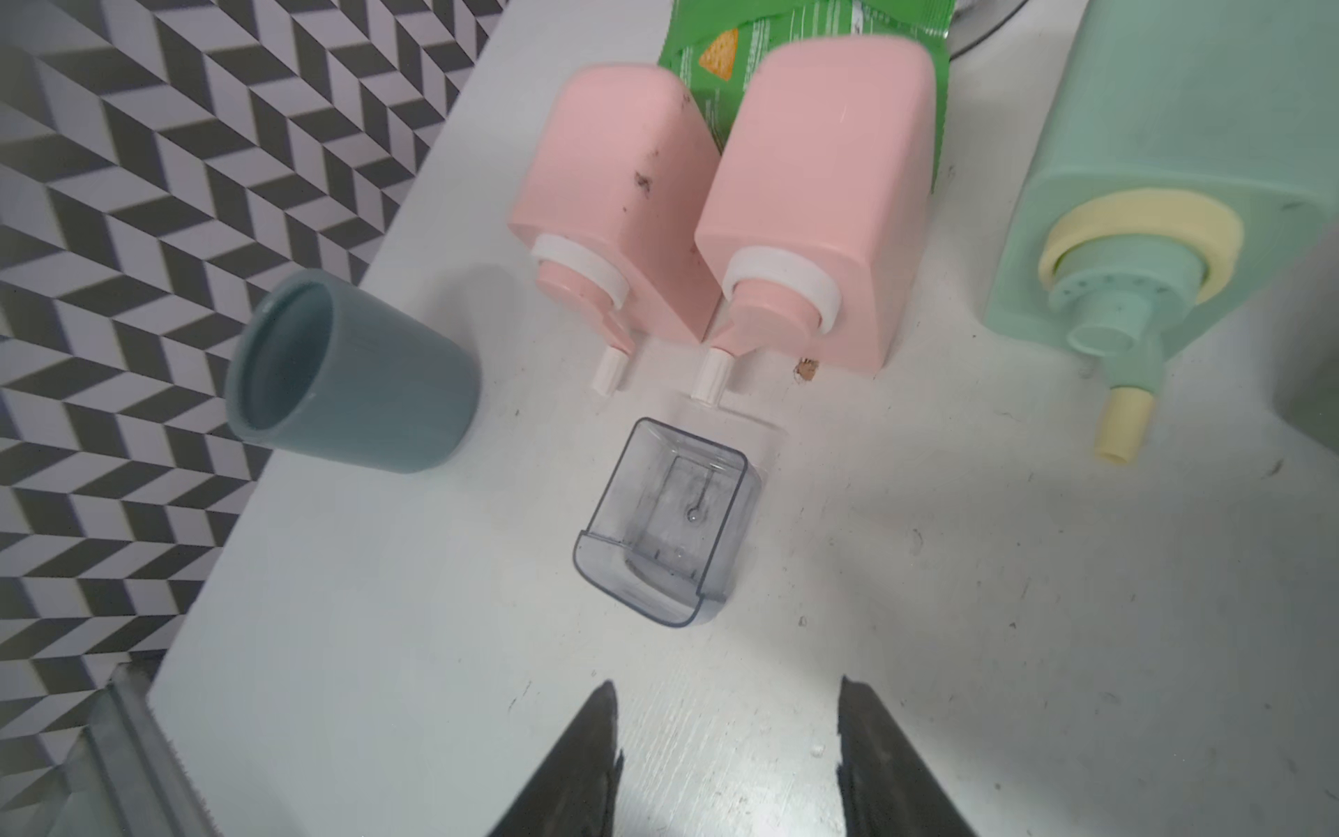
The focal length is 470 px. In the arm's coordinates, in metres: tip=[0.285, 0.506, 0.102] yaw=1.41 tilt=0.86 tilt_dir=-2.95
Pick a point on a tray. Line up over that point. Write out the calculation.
Tray: pixel (667, 532)
Going straight down, the gripper lands at: (789, 655)
Offset right in the image ~ -0.047 m
Offset up in the image ~ 0.042 m
Image right, in the arm's axes = (cos(yaw), sin(yaw)) = (cos(1.41), sin(1.41)) = (0.160, 0.987)
Image up, in the arm's axes = (-sin(yaw), cos(yaw)) = (-0.987, 0.160)
Move = offset right * image right + offset up * image up = -0.047 * (0.160, 0.987) + 0.042 * (-0.987, 0.160) = (-0.049, -0.040) m
Goal = tip + move = (0.285, 0.506) + (-0.049, -0.040) = (0.236, 0.466) m
Length of the move = sqrt((-0.049)**2 + (-0.040)**2) = 0.063 m
Lined up before moving (within 0.02 m)? 0.063 >= 0.02, so no
